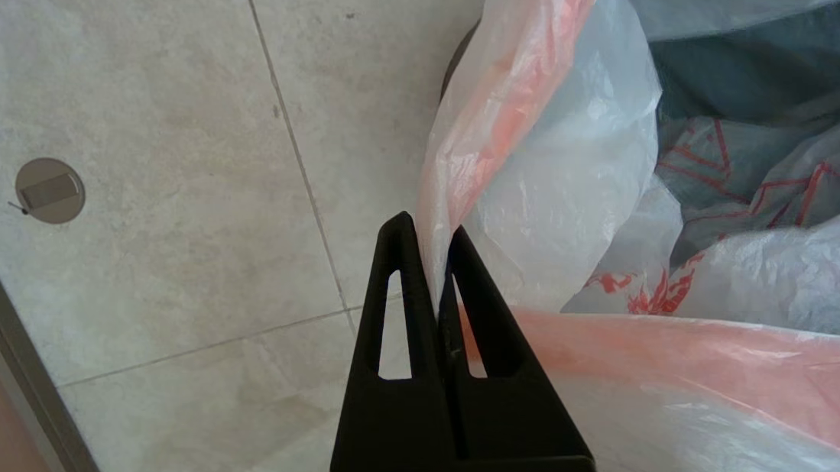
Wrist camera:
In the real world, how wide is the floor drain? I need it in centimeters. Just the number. 6.1
